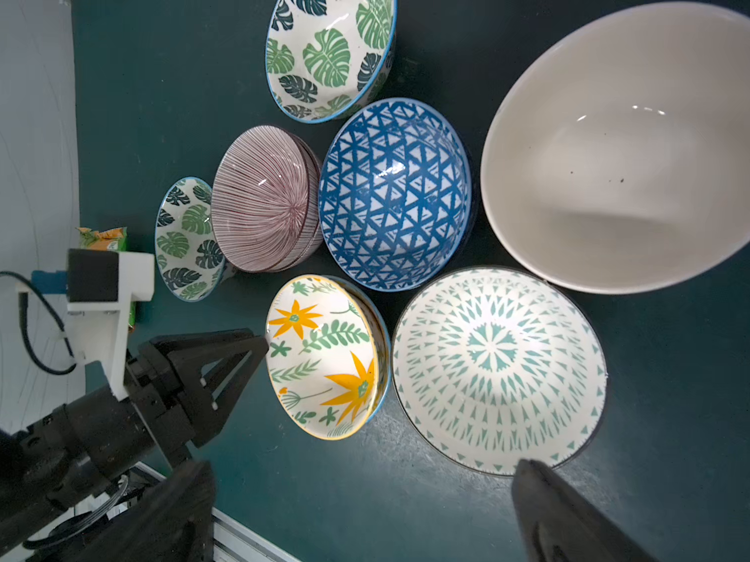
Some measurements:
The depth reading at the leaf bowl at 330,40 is 0.305 m.
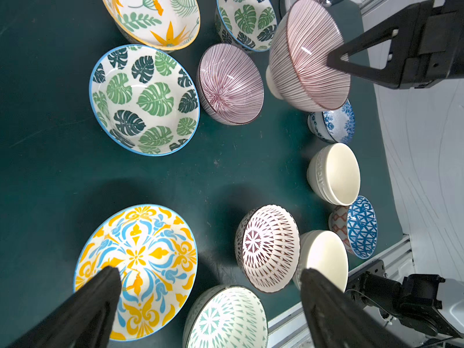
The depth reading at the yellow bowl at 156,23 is 0.280 m.
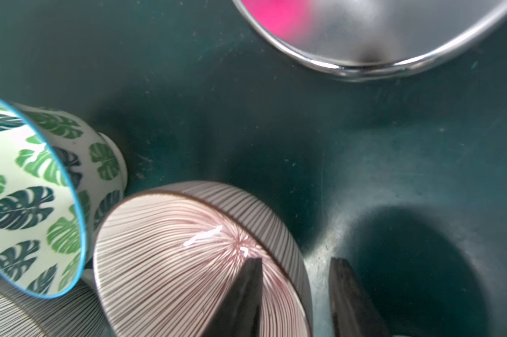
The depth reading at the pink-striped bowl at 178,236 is 0.141 m.
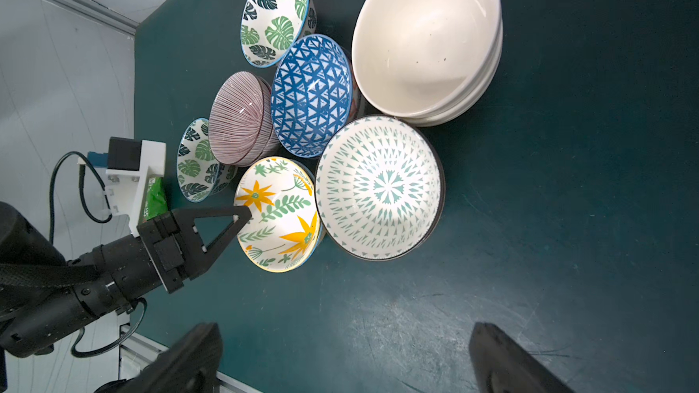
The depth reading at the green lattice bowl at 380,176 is 0.278 m.
